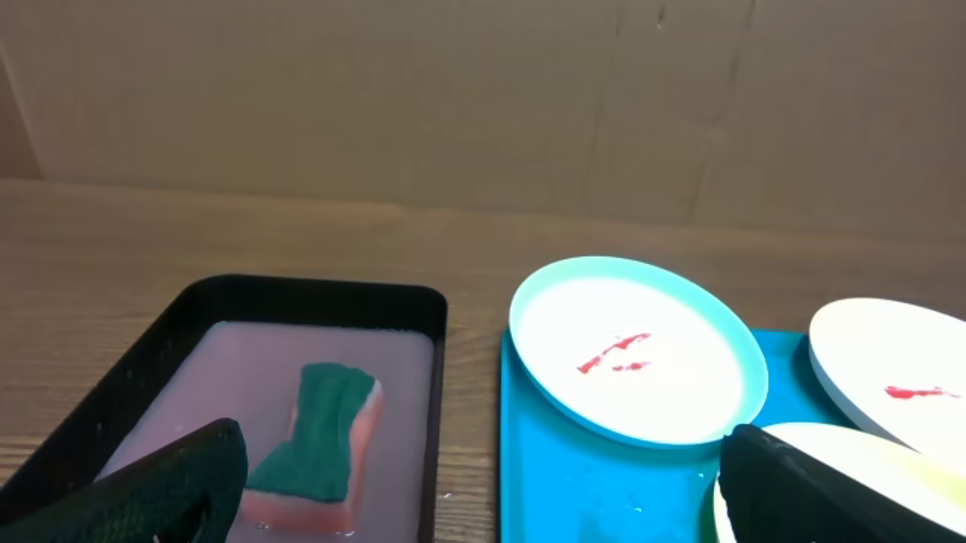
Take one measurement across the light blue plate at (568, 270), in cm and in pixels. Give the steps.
Physical size ≈ 17.9 cm
Edges: (513, 297), (759, 409)
Size in the image = sqrt((759 - 513)^2 + (409 - 297)^2) = 270 px
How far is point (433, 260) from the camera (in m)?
0.48
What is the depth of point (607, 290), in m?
0.42
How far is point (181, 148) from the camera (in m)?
0.58
